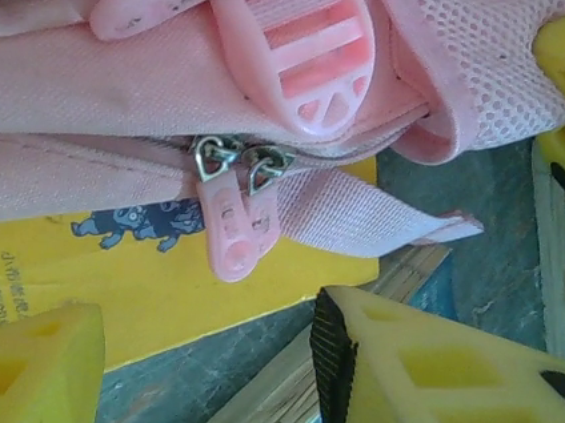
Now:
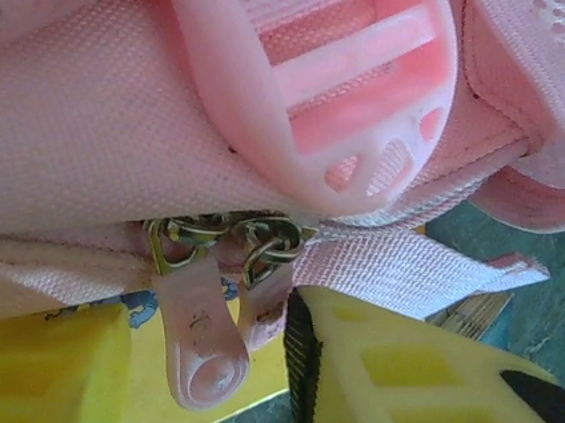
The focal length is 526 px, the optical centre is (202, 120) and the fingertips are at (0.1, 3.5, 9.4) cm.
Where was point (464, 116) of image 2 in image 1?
[388, 89]
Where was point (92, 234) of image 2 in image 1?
[162, 154]
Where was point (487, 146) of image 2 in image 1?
[402, 109]
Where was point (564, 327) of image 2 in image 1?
[506, 293]
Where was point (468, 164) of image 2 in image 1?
[391, 120]
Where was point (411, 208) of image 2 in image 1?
[355, 146]
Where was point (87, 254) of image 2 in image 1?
[158, 167]
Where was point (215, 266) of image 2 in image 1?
[234, 176]
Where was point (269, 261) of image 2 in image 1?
[264, 174]
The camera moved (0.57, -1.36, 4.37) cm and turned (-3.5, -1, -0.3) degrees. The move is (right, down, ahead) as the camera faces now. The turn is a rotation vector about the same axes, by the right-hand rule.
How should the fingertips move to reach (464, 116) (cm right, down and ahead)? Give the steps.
Same point in image 1: (388, 89)
Lens distortion: small
Corrected for the turn = (388, 89) rotated by (3.5, 1, 0.3) degrees = (400, 57)
Parallax in x = 400 - 464 = -64 px
Pixels from centre = 400 - 202 = 198 px
Depth = (focal length * move right - pixels from centre * move ahead) / parallax = (526 * 0.57 - 198 * 4.37) / (-64) = (299.82 - 865.26) / (-64) = -565.44 / (-64) = 8.8 cm
Right of the camera = (x - centre x) * depth / focal length = (464 - 202) * 8.8 / 526 = 4.4 cm
Down from the camera = (y - centre y) * depth / focal length = (116 - 120) * 8.8 / 526 = -0.1 cm
Offset = (right, down, depth) - fingertips = (4.4, -0.1, 8.8) - (0.1, 3.5, 9.4) = (4.3, -3.6, -0.6) cm
Would the fingertips close on that exact spot? no
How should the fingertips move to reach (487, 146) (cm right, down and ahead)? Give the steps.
Same point in image 1: (402, 109)
Lens distortion: small
Corrected for the turn = (402, 109) rotated by (3.5, 1, 0.3) degrees = (413, 78)
Parallax in x = 413 - 487 = -74 px
Pixels from centre = 413 - 202 = 211 px
Depth = (focal length * move right - pixels from centre * move ahead) / parallax = (526 * 0.57 - 211 * 4.37) / (-74) = (299.82 - 922.07) / (-74) = -622.25 / (-74) = 8.4 cm
Right of the camera = (x - centre x) * depth / focal length = (487 - 202) * 8.4 / 526 = 4.6 cm
Down from the camera = (y - centre y) * depth / focal length = (146 - 120) * 8.4 / 526 = 0.4 cm
Offset = (right, down, depth) - fingertips = (4.6, 0.4, 8.4) - (0.1, 3.5, 9.4) = (4.5, -3.1, -1.0) cm
Would the fingertips close on that exact spot? no
